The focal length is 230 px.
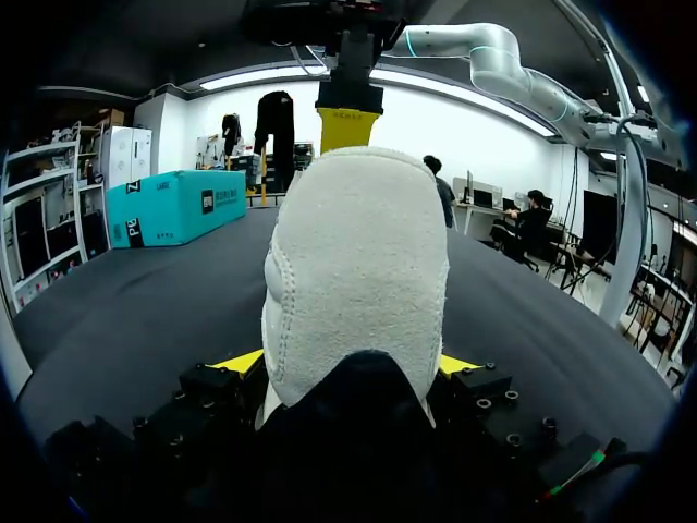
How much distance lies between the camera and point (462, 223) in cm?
308.4

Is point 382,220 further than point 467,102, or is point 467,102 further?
point 467,102

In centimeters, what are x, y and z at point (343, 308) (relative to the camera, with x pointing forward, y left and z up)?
(6.4, 0.1, -1.2)

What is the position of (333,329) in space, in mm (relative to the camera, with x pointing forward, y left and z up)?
(64, 4, -18)

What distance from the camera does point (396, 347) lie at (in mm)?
65

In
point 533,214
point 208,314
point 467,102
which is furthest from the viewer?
point 467,102

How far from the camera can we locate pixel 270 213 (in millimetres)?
801

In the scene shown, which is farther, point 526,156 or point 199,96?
point 526,156

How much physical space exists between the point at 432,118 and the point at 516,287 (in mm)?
3492

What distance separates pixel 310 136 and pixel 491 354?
3.318 m

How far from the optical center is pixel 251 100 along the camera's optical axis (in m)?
2.555

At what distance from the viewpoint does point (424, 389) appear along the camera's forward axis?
2.70 inches

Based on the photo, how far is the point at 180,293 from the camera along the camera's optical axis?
211 millimetres

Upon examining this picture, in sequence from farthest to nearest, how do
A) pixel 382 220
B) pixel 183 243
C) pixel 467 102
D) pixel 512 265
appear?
pixel 467 102, pixel 183 243, pixel 512 265, pixel 382 220

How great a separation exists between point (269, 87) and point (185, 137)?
5.236 feet

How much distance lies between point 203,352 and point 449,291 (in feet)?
0.833

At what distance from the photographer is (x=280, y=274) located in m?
0.067

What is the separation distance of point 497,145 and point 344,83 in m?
4.184

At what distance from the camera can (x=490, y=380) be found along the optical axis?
0.060 metres

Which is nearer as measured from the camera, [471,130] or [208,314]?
[208,314]

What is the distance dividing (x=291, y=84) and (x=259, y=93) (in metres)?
0.492

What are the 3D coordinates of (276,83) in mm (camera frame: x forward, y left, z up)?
(2481, 1041, 2715)

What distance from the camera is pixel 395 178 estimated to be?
6.7cm
